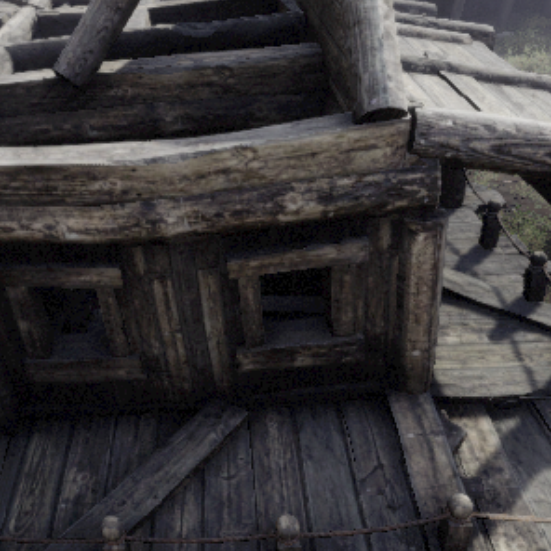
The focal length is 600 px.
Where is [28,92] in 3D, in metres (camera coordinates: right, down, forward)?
(-3.05, -2.20, 7.37)

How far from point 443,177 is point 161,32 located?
5.22 meters

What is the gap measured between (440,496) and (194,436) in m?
2.56

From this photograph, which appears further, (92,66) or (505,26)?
(505,26)

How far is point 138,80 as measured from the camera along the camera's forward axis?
7492 millimetres

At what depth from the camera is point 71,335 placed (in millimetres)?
6660

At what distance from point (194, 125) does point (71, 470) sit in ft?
14.6

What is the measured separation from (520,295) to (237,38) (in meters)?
5.28

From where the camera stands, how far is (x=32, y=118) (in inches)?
296

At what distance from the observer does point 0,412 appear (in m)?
6.36

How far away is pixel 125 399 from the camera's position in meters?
6.74

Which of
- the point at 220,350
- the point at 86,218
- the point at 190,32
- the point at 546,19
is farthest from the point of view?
the point at 546,19

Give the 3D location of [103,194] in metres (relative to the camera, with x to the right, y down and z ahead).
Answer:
(-1.62, -0.73, 5.53)

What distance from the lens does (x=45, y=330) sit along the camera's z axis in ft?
20.7

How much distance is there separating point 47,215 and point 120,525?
9.67 ft

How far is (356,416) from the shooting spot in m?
6.87

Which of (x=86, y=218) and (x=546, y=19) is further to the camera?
(x=546, y=19)

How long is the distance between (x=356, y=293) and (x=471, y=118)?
1796mm

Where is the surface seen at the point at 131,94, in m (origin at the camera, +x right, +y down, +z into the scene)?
(-1.81, -2.15, 7.56)

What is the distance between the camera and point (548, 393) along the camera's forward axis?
7.41 m

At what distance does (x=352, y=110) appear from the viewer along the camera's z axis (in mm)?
5709

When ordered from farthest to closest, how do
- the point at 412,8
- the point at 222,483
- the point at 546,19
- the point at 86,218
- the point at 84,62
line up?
1. the point at 546,19
2. the point at 412,8
3. the point at 84,62
4. the point at 222,483
5. the point at 86,218

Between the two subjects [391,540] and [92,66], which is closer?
[391,540]
